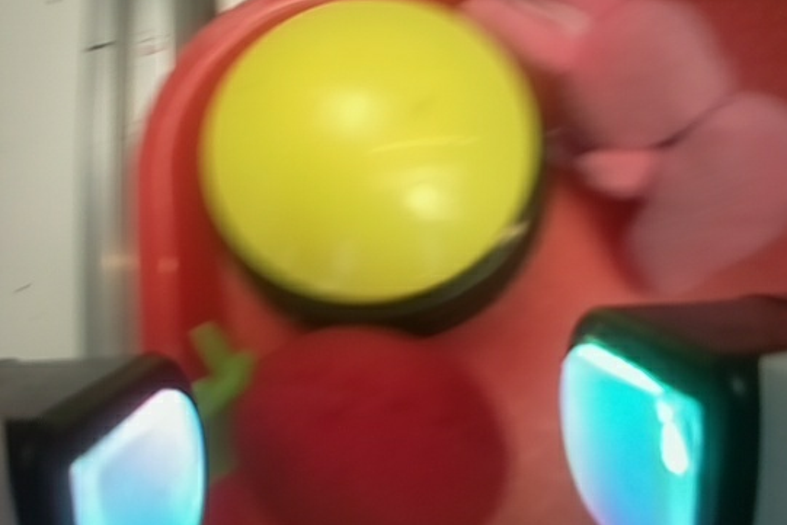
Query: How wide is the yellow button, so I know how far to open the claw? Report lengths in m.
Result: roughly 0.070 m
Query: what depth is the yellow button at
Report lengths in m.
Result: About 0.095 m.
